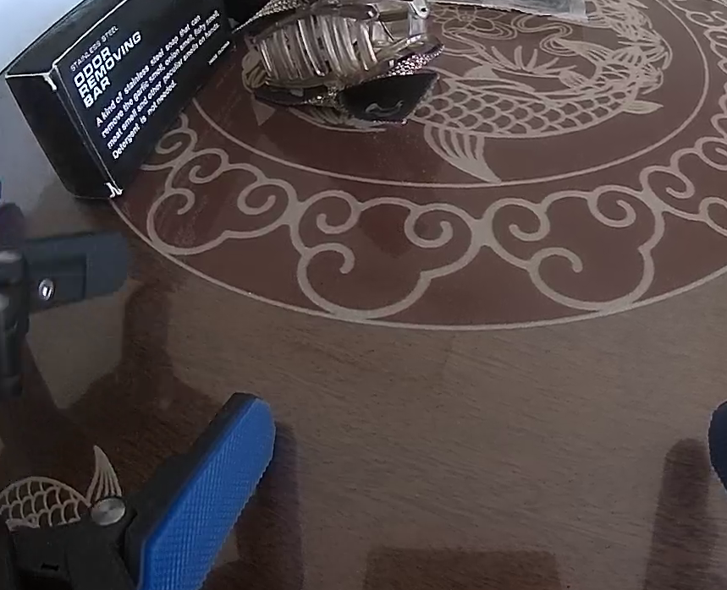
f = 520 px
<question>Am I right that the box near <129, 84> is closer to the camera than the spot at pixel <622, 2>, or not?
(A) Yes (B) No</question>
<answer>(A)</answer>
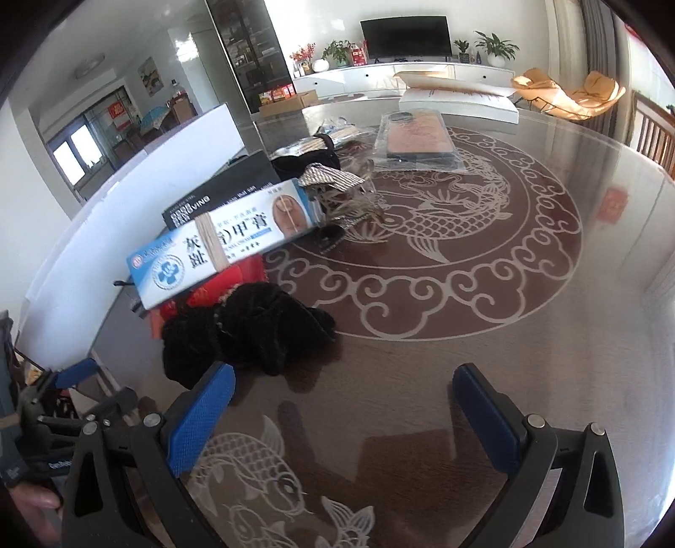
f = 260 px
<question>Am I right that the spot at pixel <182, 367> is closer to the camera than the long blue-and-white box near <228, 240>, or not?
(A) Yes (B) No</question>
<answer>(A)</answer>
